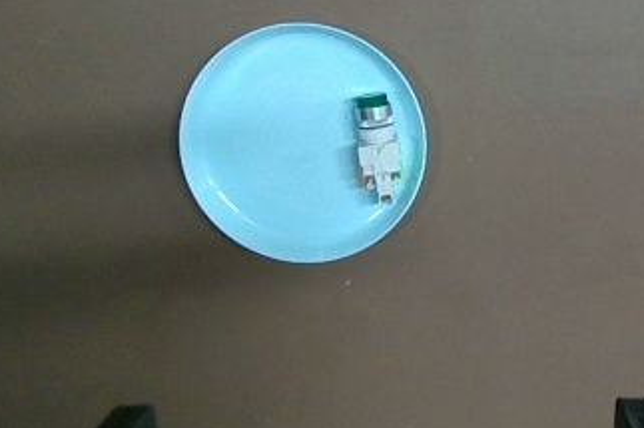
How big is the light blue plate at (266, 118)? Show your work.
Actual size ≈ 18.5 cm
Edge pixels: (180, 143), (425, 143)
Apparent size = 425 − 180 = 245 px
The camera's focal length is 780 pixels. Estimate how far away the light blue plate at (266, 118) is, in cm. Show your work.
Depth = focal length × actual size ÷ apparent size = 780 × 18.5 ÷ 245 = 58.9 cm
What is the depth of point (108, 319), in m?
0.622
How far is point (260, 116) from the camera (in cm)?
58.8
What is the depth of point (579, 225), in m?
0.613
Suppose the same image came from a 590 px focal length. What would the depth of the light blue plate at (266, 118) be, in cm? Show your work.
Depth = focal length × actual size ÷ apparent size = 590 × 18.5 ÷ 245 = 44.6 cm
